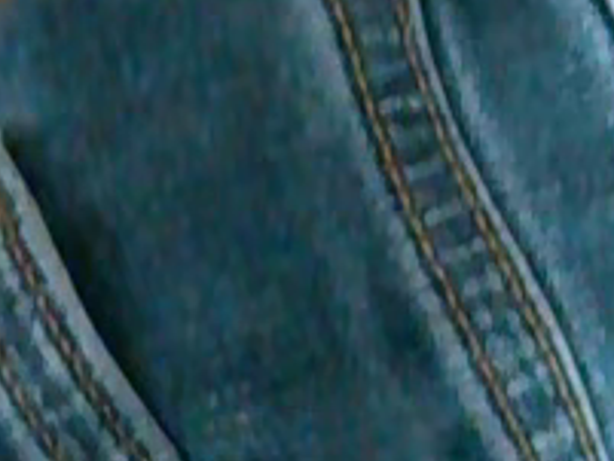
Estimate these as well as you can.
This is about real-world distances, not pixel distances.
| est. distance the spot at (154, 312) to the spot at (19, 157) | 32 mm |
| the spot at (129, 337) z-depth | 154 mm |
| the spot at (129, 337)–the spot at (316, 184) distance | 39 mm |
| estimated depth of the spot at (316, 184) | 162 mm |
